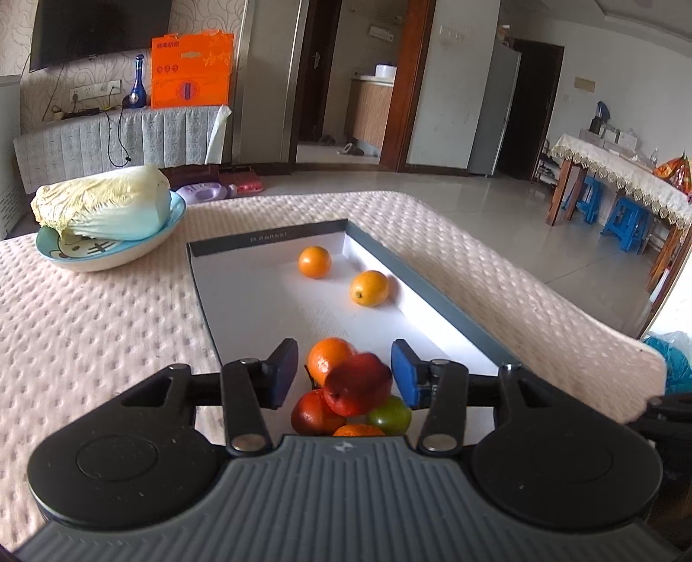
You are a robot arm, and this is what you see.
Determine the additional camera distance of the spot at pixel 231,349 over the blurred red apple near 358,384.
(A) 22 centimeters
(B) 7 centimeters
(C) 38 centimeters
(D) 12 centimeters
B
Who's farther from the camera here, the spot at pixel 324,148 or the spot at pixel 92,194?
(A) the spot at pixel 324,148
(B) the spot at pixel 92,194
A
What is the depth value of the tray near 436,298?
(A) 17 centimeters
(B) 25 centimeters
B
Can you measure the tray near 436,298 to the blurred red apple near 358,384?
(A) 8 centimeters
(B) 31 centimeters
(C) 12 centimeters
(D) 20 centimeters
C
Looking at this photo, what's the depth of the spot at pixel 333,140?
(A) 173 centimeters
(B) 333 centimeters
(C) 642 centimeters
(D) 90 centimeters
B
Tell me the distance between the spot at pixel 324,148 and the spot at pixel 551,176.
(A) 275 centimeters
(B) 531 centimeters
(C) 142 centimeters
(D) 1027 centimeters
A
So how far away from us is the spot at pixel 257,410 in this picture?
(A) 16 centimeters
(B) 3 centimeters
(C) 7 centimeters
C
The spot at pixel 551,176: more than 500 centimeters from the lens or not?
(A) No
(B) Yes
A
